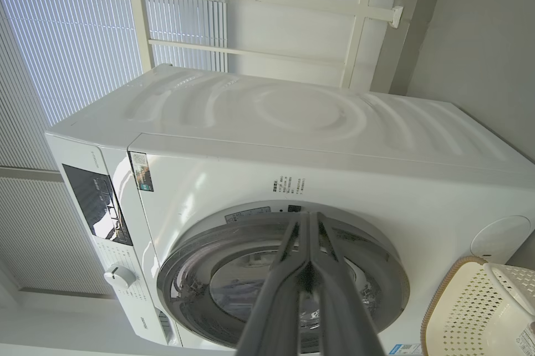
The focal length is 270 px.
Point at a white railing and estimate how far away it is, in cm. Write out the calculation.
Pixel: (361, 10)
Edge pixels: (136, 32), (361, 32)
Size in the image = 361 − 136 = 225 px
Actual size ≈ 81.8 cm
Depth = focal length × actual size / size in the image = 270 × 81.8 / 225 = 98.2 cm
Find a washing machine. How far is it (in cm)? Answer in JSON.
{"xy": [205, 153], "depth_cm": 38.7}
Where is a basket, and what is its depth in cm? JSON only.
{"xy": [507, 327], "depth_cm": 52.4}
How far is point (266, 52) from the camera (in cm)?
108.2
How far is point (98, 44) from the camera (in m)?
1.032
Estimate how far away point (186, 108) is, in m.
0.489
